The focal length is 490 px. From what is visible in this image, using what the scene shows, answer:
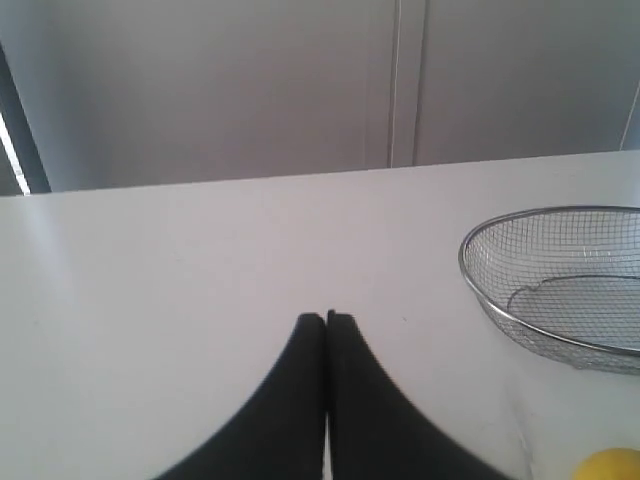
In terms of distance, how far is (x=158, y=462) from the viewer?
1.168ft

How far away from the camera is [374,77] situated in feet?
3.256

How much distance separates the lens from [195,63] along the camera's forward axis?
951mm

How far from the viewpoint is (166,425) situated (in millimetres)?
383

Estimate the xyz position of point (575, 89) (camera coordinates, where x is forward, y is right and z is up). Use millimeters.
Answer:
(1037, 536, 268)

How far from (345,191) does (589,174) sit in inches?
14.24

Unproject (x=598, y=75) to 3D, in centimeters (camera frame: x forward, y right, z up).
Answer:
(102.5, 57.7, 29.3)

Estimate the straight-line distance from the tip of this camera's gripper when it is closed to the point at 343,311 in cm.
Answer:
37.7

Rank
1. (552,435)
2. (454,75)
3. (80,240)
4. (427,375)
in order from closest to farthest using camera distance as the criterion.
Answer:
(552,435)
(427,375)
(80,240)
(454,75)

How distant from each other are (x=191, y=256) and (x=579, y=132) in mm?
909

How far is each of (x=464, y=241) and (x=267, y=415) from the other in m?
0.419

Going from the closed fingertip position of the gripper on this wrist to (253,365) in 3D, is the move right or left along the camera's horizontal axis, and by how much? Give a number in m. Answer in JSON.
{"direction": "left", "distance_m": 0.059}

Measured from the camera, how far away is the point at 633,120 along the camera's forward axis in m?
1.068

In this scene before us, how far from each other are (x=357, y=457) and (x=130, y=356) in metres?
0.432

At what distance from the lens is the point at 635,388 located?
1.306 ft

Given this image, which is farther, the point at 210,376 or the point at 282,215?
the point at 282,215

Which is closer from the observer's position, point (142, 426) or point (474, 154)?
point (142, 426)

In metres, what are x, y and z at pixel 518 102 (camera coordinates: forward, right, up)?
(1.044, 0.421, 0.243)

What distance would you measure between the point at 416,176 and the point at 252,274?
329 millimetres

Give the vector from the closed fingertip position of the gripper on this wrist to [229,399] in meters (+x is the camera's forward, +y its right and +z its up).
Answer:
(0.282, -0.074, -0.116)

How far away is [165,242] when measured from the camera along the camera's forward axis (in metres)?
0.614

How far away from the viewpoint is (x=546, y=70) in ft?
3.324

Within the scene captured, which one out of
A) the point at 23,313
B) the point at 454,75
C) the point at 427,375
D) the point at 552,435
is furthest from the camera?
the point at 454,75

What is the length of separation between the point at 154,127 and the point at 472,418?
837 millimetres

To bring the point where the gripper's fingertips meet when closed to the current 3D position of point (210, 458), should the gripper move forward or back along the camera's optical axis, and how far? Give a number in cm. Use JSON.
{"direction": "back", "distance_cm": 5.7}

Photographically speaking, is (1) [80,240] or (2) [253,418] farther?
(1) [80,240]

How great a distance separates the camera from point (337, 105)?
1015 mm
